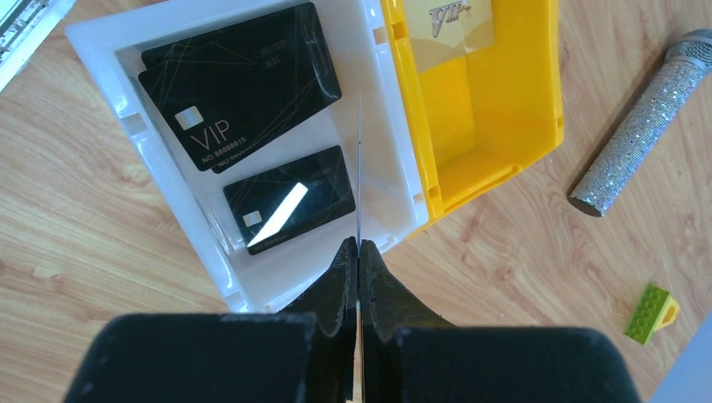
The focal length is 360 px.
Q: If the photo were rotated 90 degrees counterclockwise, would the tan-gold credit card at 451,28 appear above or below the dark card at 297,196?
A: above
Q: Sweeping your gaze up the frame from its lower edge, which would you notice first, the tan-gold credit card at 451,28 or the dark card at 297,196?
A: the dark card
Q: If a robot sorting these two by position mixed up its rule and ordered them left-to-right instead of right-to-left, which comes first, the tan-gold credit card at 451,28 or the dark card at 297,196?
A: the dark card
